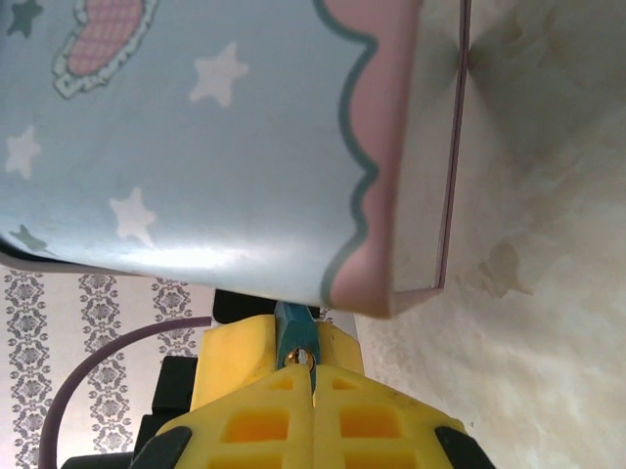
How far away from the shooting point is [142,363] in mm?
723

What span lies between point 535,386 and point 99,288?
0.759 metres

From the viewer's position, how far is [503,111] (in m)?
0.173

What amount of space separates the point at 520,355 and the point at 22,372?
2.779 feet

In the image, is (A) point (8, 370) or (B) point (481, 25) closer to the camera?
(B) point (481, 25)

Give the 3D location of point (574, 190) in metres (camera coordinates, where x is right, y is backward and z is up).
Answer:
(0.095, -0.139, 0.018)

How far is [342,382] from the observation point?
0.081 m

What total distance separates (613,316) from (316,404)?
0.118 metres

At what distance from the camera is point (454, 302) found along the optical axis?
258 mm

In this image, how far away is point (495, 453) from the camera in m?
0.231

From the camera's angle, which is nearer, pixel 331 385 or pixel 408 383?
pixel 331 385

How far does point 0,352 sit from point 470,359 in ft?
2.743

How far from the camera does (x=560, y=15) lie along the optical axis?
0.435 ft

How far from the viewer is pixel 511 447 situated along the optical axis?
212 mm

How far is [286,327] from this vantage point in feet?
0.333

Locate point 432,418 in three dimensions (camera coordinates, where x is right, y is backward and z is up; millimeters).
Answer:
(21, -66, -31)

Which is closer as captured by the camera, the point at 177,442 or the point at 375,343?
the point at 177,442
